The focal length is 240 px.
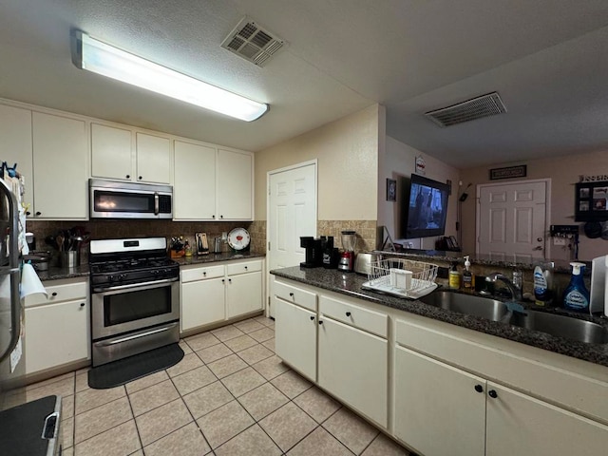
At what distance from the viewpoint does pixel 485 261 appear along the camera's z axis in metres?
1.61

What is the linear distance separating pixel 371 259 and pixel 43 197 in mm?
2929

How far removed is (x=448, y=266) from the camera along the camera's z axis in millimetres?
1770

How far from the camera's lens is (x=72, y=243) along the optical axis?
2361mm

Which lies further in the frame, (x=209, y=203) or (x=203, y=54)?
(x=209, y=203)

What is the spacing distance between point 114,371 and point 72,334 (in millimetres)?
474

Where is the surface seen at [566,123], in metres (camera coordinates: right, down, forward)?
(2.76, -1.10, 2.56)

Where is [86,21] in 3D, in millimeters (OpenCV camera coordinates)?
(-1103, -1050, 1237)

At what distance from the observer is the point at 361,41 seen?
4.54ft

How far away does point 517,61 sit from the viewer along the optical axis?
1548 mm

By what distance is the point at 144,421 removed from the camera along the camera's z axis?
162 centimetres

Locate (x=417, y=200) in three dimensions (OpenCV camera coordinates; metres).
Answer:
(1.45, -0.35, 3.12)

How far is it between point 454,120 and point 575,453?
2.50 metres

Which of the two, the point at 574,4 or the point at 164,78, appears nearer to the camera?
the point at 574,4

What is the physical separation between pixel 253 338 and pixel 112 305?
140cm

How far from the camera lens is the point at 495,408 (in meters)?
1.05

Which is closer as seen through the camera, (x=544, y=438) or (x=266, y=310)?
(x=544, y=438)

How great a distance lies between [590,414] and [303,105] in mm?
2384

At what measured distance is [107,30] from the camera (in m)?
1.30

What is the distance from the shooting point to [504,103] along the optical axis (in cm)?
211

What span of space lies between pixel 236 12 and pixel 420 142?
8.95 ft

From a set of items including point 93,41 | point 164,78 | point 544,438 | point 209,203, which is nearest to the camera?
point 544,438

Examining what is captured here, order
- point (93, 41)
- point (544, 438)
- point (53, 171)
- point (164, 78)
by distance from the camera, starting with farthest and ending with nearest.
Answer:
point (53, 171), point (164, 78), point (93, 41), point (544, 438)
